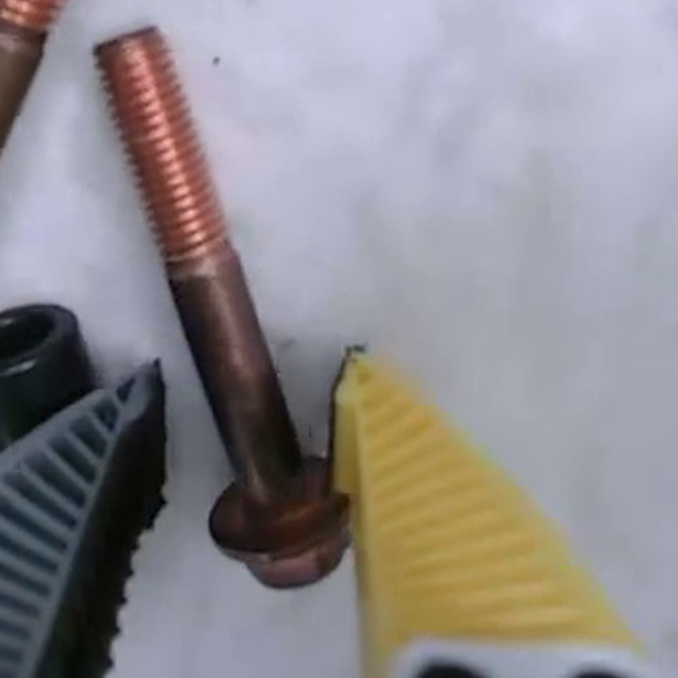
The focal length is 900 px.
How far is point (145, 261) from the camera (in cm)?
13.1
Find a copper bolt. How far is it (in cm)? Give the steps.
Pixel: (201, 273)
Edge pixels: (94, 50), (304, 582)
Apparent size = √((304 - 94)² + (582 - 50)²) = 572 px
True size ≈ 7.8 cm
Distance from the camera = focal length × true size / apparent size = 900 × 7.8 / 572 = 12.3 cm
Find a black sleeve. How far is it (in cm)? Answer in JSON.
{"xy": [17, 364], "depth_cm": 12.3}
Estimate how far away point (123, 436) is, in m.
0.112
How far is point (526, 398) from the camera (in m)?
0.137
